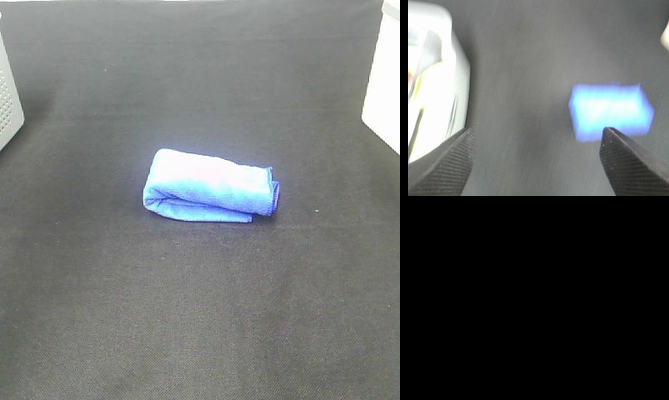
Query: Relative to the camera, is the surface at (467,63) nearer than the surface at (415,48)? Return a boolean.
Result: false
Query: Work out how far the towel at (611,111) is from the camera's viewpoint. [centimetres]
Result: 51.2 centimetres
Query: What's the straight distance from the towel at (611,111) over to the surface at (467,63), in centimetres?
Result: 38.4 centimetres
